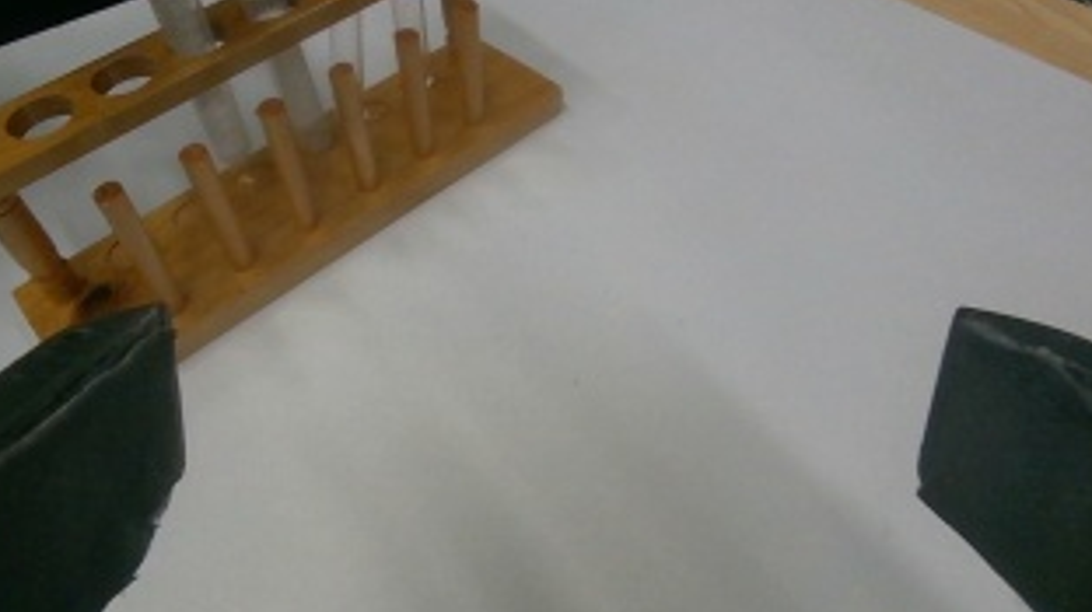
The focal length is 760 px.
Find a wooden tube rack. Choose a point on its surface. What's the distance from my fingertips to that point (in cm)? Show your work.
Where the fingertips would meet: at (531, 334), depth: about 11.2 cm
Wooden tube rack: at (208, 257), depth: about 30.1 cm
Ahead = object depth - fingertip depth = 30.1 - 11.2 = 18.9 cm
Right of the fingertips: about -11.3 cm
Down from the fingertips: about -1.9 cm
Distance = sqrt(ahead^2 + right^2 + down^2) = sqrt(18.9^2 + (-11.3)^2 + (-1.9)^2) = 22.1 cm
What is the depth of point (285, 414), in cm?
26.8
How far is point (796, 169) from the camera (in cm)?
32.4
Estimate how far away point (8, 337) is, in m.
0.301
